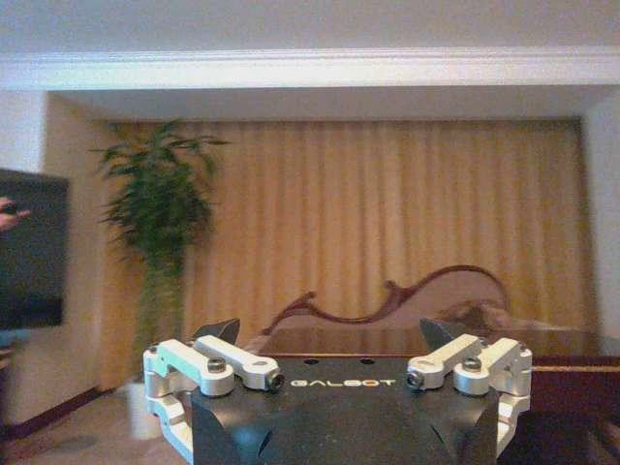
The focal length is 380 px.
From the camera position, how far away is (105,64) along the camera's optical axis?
259.8cm

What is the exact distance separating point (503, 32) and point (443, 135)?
3.461ft

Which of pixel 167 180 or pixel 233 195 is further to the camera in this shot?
pixel 233 195

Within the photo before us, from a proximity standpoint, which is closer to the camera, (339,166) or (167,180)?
(167,180)

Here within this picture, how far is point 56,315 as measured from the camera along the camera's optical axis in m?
2.35

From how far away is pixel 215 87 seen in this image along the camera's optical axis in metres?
2.58

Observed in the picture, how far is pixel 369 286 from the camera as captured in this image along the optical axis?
316.5 centimetres

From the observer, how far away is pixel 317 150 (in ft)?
10.90

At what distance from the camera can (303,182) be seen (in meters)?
3.30

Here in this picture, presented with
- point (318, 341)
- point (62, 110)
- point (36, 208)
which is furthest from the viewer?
point (62, 110)

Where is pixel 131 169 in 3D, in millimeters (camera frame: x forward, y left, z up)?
(2481, 1179, 442)

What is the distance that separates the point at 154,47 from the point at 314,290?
6.971 ft

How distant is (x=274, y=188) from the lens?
129.90 inches

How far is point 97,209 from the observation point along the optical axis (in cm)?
317.9

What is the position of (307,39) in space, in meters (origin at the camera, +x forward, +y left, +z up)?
(2.424, 0.025, 1.262)

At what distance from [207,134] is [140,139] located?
55.1cm

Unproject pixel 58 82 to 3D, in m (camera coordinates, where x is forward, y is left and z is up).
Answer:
(2.598, 1.740, 1.058)

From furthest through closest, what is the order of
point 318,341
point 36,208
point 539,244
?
point 539,244 → point 36,208 → point 318,341

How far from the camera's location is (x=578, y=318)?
3.13 meters

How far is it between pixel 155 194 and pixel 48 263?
2.511 ft

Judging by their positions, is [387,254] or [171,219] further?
[387,254]

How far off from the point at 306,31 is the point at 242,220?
156.8 cm

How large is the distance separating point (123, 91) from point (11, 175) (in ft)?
2.95
